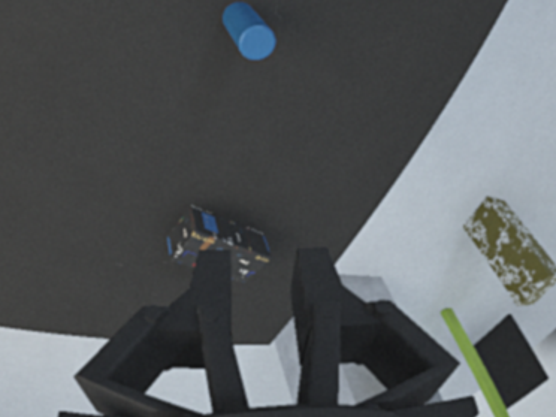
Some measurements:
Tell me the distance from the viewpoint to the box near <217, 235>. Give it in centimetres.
It's about 35.9 centimetres away.
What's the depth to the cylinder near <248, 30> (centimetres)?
That's 22.1 centimetres.
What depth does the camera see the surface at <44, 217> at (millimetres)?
326 millimetres, roughly.
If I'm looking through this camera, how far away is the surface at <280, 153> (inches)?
13.9 inches.
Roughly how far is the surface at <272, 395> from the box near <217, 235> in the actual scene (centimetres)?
roughly 232.7 centimetres
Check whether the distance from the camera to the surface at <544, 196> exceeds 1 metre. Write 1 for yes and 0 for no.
1
